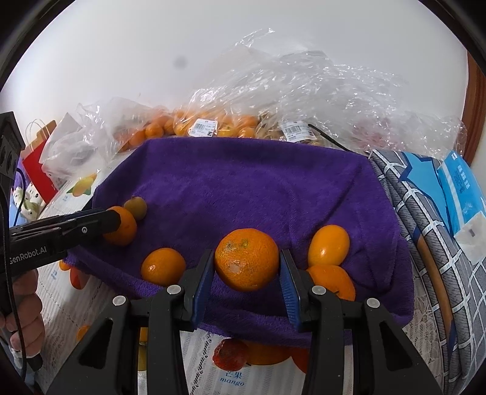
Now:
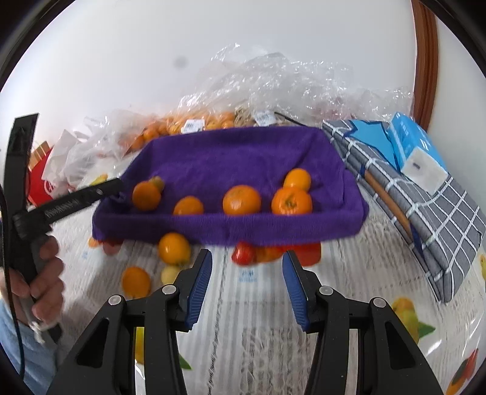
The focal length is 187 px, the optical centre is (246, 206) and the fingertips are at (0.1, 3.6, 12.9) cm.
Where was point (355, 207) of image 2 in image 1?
[406, 306]
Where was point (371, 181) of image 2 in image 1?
[423, 251]
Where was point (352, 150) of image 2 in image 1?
[409, 202]
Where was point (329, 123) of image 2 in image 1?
[381, 155]
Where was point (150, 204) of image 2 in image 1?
[122, 238]
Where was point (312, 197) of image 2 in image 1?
[348, 274]
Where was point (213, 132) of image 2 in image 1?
[225, 140]
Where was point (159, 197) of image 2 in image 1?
[135, 228]
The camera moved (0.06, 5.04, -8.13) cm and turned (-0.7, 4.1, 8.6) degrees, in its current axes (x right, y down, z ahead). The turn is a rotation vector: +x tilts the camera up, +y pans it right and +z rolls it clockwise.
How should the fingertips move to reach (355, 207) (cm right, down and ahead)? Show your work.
Match in image 1: (406, 306)
Lens distortion: too large to triangulate
Depth ≈ 17.1 cm
Right of the camera ≈ 11.4 cm
Down from the camera ≈ 0.1 cm
From the fingertips = (right, down, depth) - fingertips = (11.4, 0.1, 17.1) - (0.1, 3.6, 12.9) = (11.3, -3.5, 4.2) cm
Between the fingers? no
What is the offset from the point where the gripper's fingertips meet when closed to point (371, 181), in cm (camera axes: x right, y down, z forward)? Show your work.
Match in image 1: (423, 251)
Lens distortion: too large to triangulate
Depth ≈ 20.8 cm
Right of the camera ≈ 16.7 cm
Down from the camera ≈ -3.3 cm
From the fingertips = (right, down, depth) - fingertips = (16.7, -3.3, 20.8) - (0.1, 3.6, 12.9) = (16.6, -6.9, 7.9) cm
Between the fingers? no
